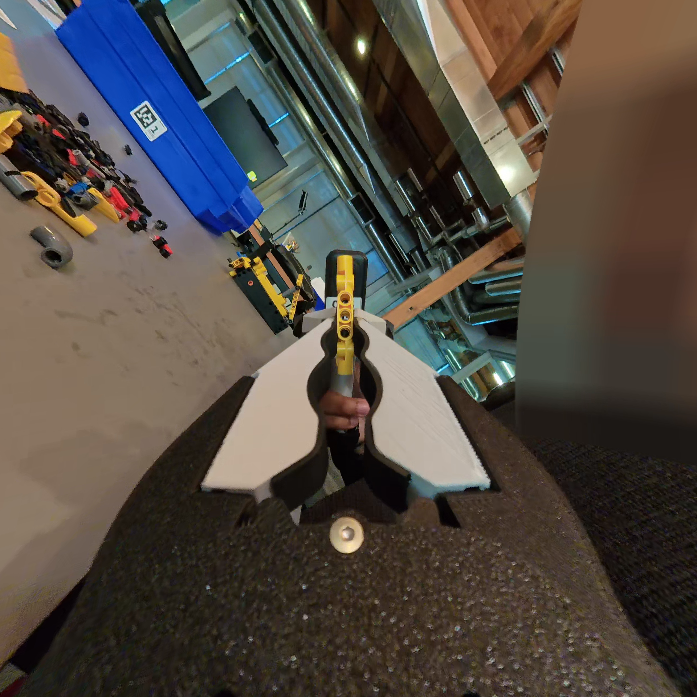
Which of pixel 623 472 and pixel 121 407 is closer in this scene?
pixel 121 407

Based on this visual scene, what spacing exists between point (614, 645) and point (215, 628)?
5.8 centimetres

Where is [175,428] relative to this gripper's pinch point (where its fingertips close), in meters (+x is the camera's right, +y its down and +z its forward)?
(-0.076, 0.050, -0.024)

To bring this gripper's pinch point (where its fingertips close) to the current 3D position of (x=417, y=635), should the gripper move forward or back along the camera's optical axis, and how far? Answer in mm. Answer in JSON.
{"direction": "back", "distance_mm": 112}

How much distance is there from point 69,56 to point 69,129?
12.85 inches

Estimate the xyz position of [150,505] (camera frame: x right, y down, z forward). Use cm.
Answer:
(-4.0, 3.2, 6.0)

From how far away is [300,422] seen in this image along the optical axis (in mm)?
79

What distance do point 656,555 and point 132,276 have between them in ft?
1.007

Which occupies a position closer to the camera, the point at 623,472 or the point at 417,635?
the point at 417,635

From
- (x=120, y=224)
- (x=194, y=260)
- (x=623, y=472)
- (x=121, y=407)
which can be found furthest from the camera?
(x=194, y=260)

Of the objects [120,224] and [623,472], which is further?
[120,224]

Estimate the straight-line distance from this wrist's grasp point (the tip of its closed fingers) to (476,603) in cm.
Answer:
12.2

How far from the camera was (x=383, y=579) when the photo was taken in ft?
0.153

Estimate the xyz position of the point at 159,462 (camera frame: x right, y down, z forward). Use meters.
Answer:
(-0.044, 0.027, 0.068)

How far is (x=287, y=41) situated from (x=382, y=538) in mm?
6878

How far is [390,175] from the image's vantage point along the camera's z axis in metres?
4.494

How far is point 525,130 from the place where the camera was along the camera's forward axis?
9.273 feet

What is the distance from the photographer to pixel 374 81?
3.968 m

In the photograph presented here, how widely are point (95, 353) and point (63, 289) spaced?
0.106 feet

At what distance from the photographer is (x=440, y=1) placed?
2160 mm

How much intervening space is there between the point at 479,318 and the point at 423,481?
4.290 meters

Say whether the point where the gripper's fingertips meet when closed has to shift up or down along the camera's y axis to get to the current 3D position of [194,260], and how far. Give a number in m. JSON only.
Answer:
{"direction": "up", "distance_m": 0.080}

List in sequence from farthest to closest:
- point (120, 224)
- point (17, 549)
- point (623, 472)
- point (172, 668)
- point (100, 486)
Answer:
point (120, 224)
point (623, 472)
point (100, 486)
point (17, 549)
point (172, 668)

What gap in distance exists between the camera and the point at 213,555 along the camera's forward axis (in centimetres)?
4.9

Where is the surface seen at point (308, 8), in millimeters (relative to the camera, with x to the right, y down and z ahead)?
(-551, -4625, 3983)

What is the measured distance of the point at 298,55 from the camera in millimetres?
4746

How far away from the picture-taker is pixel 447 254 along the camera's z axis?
406.5cm
